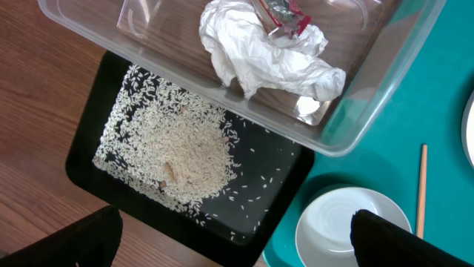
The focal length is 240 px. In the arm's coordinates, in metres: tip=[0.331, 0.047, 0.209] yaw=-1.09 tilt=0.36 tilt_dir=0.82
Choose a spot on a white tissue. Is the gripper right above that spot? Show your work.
White tissue: at (277, 63)
Spot straight below the gripper: (258, 140)
Gap right in the image ≈ 0.020 m
Gap up in the image ≈ 0.086 m
Image right, in the arm's axes = (cos(yaw), sin(yaw)) = (cos(-1.09), sin(-1.09)) = (0.462, -0.887)
Image up, in the arm's axes = (-sin(yaw), cos(yaw)) = (0.887, 0.462)
Move = gap right × image right + gap up × image up = 0.020 × (0.462, -0.887) + 0.086 × (0.887, 0.462) = (0.086, 0.022) m
Goal = tip + move = (0.331, 0.047) + (0.086, 0.022) = (0.417, 0.069) m
Length of the move = √(0.086² + 0.022²) = 0.089 m
Lined up (within 0.02 m)? 0.089 ≥ 0.02, so no
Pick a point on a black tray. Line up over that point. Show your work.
Black tray: at (238, 252)
Spot straight below the gripper: (258, 140)
Gap right in the image ≈ -0.023 m
Gap up in the image ≈ -0.153 m
Image right, in the arm's axes = (cos(yaw), sin(yaw)) = (cos(-1.09), sin(-1.09)) = (0.462, -0.887)
Image up, in the arm's axes = (-sin(yaw), cos(yaw)) = (0.887, 0.462)
Move = gap right × image right + gap up × image up = -0.023 × (0.462, -0.887) + (-0.153) × (0.887, 0.462) = (-0.146, -0.050) m
Goal = tip + move = (0.331, 0.047) + (-0.146, -0.050) = (0.185, -0.003) m
Length of the move = √((-0.146)² + (-0.050)²) = 0.154 m
Lined up before the move (within 0.02 m)? 0.154 ≥ 0.02, so no
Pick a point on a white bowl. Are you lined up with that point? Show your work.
White bowl: at (324, 248)
Spot straight below the gripper: (258, 140)
Gap right in the image ≈ 0.090 m
Gap up in the image ≈ -0.139 m
Image right, in the arm's axes = (cos(yaw), sin(yaw)) = (cos(-1.09), sin(-1.09)) = (0.462, -0.887)
Image up, in the arm's axes = (-sin(yaw), cos(yaw)) = (0.887, 0.462)
Move = gap right × image right + gap up × image up = 0.090 × (0.462, -0.887) + (-0.139) × (0.887, 0.462) = (-0.082, -0.144) m
Goal = tip + move = (0.331, 0.047) + (-0.082, -0.144) = (0.249, -0.097) m
Length of the move = √((-0.082)² + (-0.144)²) = 0.166 m
Lined up (within 0.02 m)? 0.166 ≥ 0.02, so no
